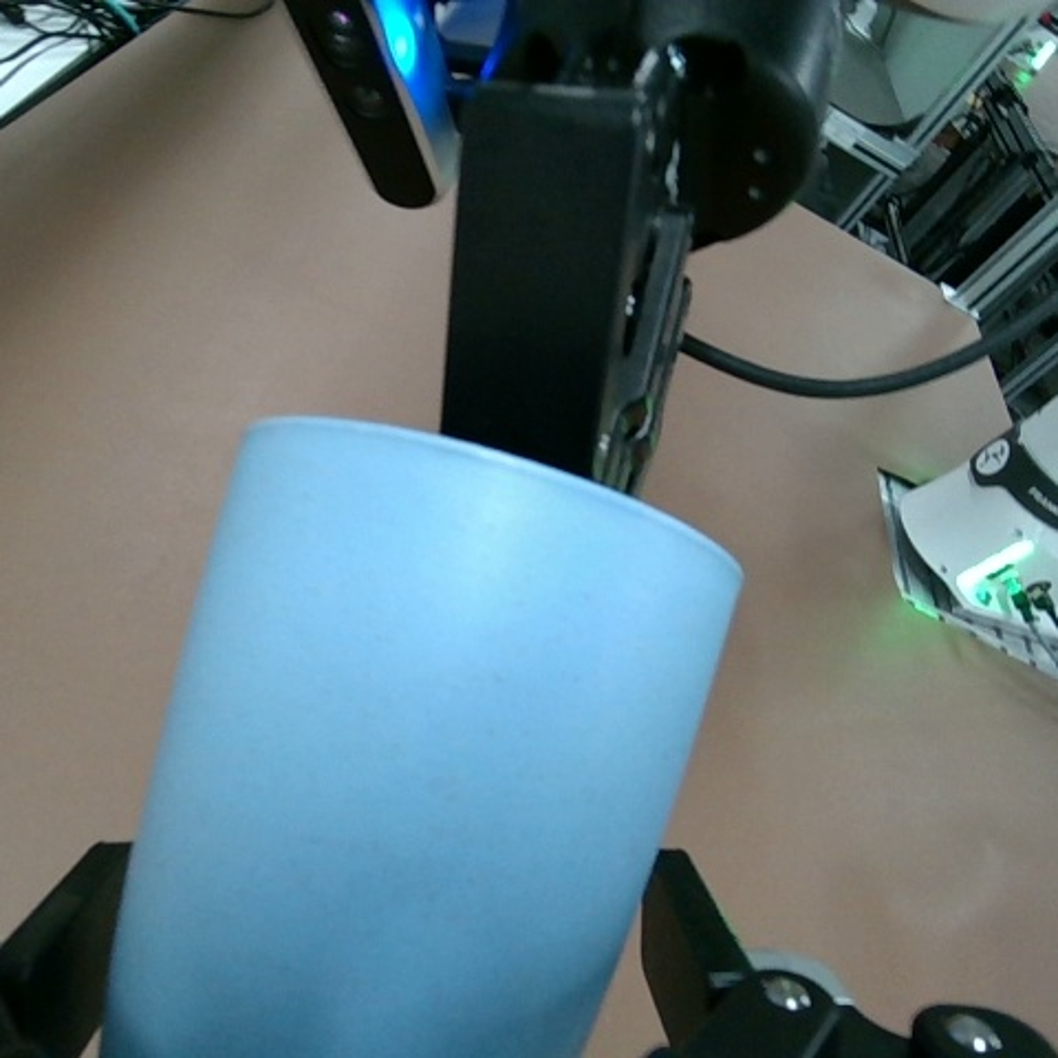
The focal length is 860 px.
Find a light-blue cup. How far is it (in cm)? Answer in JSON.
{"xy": [448, 662], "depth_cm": 10.8}
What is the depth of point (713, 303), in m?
1.044
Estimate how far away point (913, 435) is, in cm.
105.2
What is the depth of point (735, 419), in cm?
91.0
